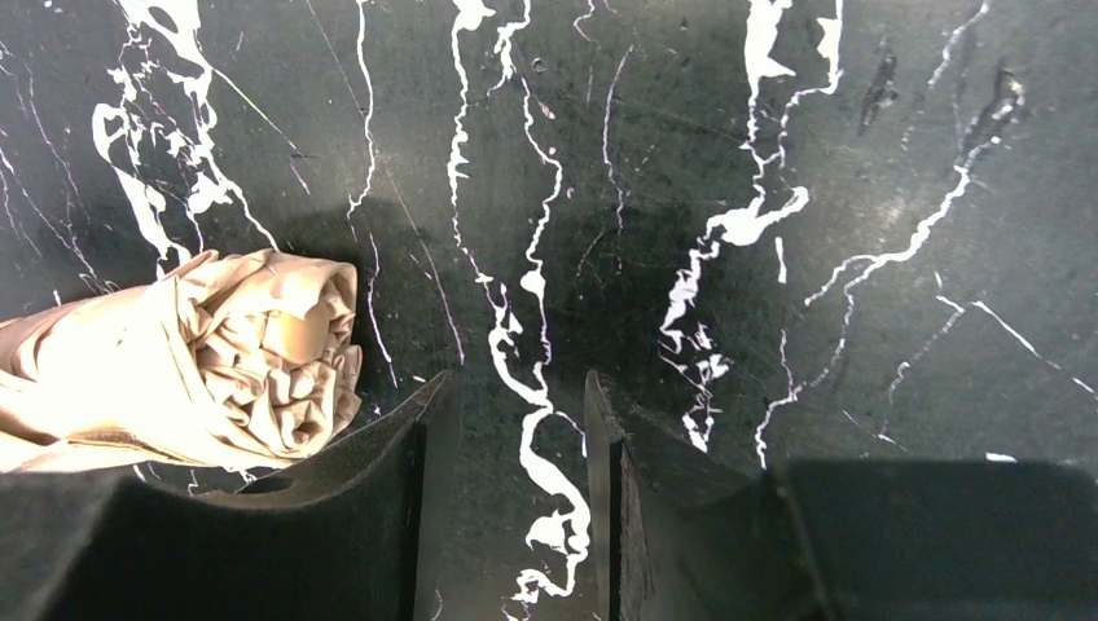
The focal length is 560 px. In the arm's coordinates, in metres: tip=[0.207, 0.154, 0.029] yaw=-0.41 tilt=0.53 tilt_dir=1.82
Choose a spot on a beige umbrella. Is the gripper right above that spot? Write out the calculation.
Beige umbrella: pixel (192, 369)
Where the gripper would land: (543, 350)
Gap right in the image ~ -0.073 m
Gap up in the image ~ 0.010 m, after correcting for the viewing angle (in raw pixels, the point is below the landing spot)
Image right, in the arm's axes = (cos(yaw), sin(yaw)) = (cos(-0.41), sin(-0.41)) = (0.917, -0.399)
Image up, in the arm's axes = (-sin(yaw), cos(yaw)) = (0.399, 0.917)
Move = gap right * image right + gap up * image up = -0.073 * (0.917, -0.399) + 0.010 * (0.399, 0.917) = (-0.063, 0.038) m
Target = tip + move = (0.207, 0.154) + (-0.063, 0.038) = (0.144, 0.192) m
Length of the move = sqrt((-0.063)**2 + 0.038**2) = 0.074 m
Lined up (within 0.02 m)? 0.074 >= 0.02, so no
